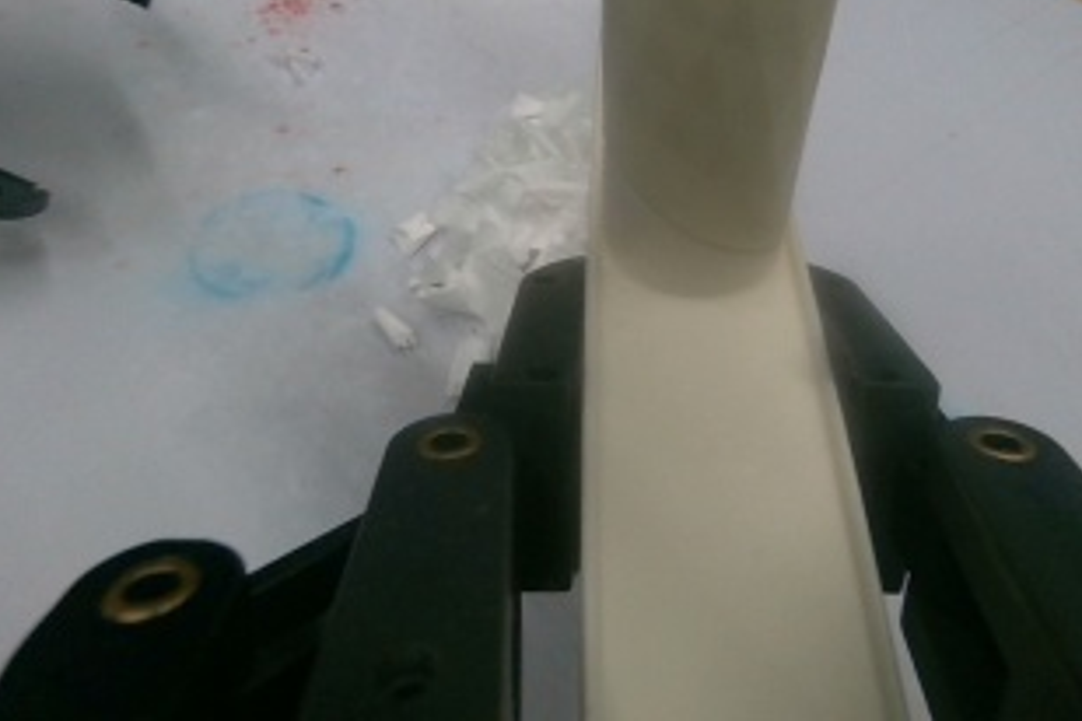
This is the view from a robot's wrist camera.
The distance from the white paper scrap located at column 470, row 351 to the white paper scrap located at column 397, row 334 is 2.2 cm.
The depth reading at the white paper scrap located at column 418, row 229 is 24.4 cm.
